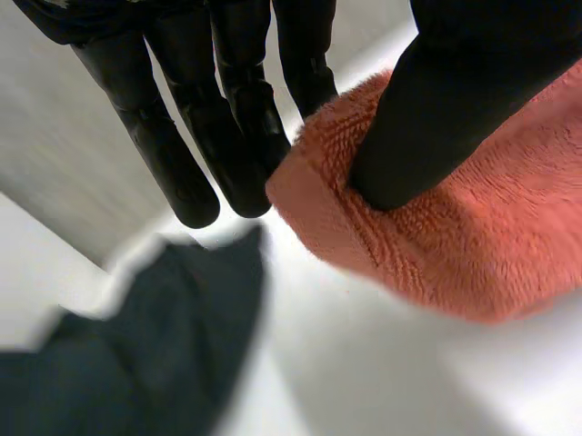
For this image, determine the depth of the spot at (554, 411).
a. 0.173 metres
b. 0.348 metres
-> a
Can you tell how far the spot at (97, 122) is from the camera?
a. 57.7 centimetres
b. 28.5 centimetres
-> a
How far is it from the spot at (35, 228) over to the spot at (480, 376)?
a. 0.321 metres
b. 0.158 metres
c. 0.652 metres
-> c
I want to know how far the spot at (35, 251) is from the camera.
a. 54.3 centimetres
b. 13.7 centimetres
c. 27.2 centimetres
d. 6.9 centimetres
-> a
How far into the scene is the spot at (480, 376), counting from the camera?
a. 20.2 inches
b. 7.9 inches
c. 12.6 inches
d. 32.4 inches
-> b
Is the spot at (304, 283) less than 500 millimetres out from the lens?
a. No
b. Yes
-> b
